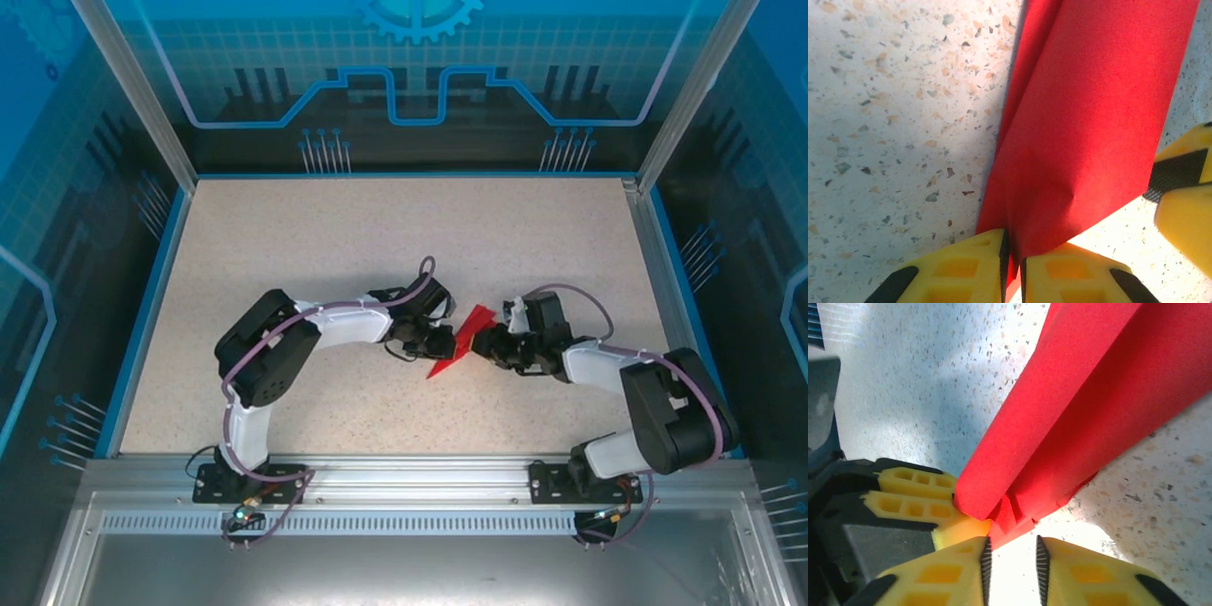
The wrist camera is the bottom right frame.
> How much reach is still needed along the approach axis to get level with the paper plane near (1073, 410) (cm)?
approximately 1.4 cm
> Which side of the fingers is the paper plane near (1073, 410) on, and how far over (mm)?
right 20 mm
